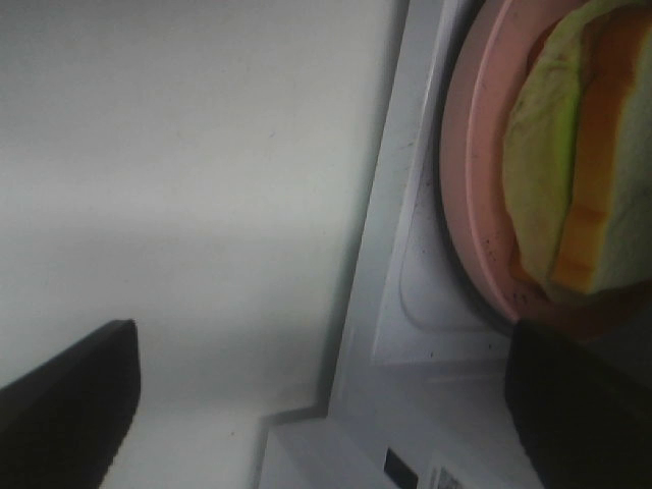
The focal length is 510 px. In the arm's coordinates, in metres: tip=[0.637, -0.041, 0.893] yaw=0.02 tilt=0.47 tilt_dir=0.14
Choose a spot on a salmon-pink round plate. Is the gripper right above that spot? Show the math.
Salmon-pink round plate: at (479, 249)
Spot straight below the gripper: (183, 207)
Error right in the picture ≈ 0.119 m
Error up in the picture ≈ -0.015 m
Picture right, in the arm's axes = (cos(yaw), sin(yaw)) = (cos(0.02), sin(0.02)) = (1.000, 0.020)
Picture up, in the arm's axes = (-sin(yaw), cos(yaw)) = (-0.020, 1.000)
Move = error right × picture right + error up × picture up = 0.119 × (1.000, 0.020) + (-0.015) × (-0.020, 1.000) = (0.119, -0.013) m
Target = tip + move = (0.637, -0.041) + (0.119, -0.013) = (0.756, -0.054) m
Distance to move = √(0.119² + (-0.013)²) = 0.120 m
Lined up (within 0.02 m)? 0.120 ≥ 0.02, so no
